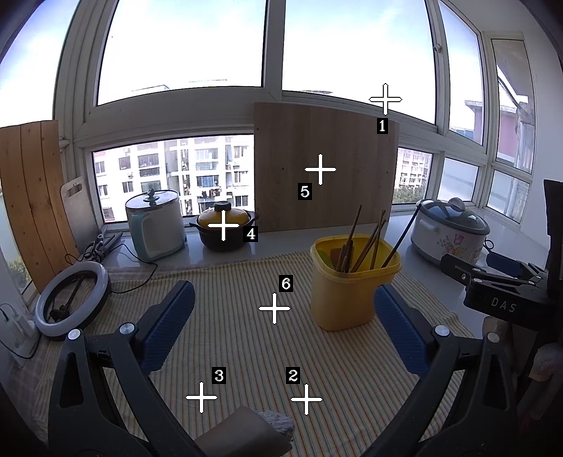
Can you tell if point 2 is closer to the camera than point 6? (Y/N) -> Y
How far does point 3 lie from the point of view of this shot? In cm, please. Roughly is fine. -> 21 cm
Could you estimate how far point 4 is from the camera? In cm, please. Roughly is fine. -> 56 cm
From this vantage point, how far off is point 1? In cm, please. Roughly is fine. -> 76 cm
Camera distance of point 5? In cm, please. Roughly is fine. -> 68 cm
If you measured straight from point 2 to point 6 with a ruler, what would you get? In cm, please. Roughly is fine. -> 20 cm
